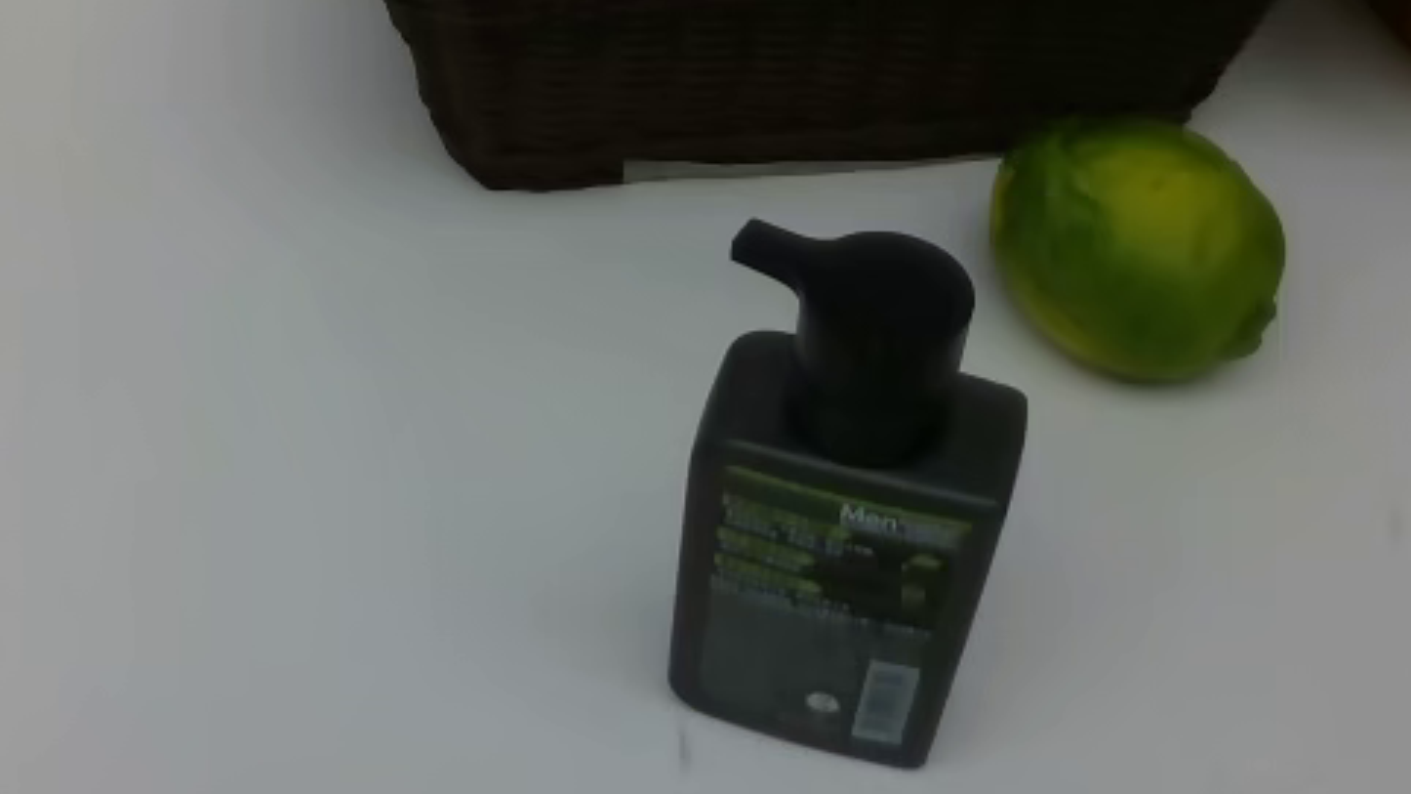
the dark bottle seen at column 856, row 467 width (cm): 6.1
nearer to lens (the green citrus seen at column 1143, row 247 / the dark bottle seen at column 856, row 467): dark bottle
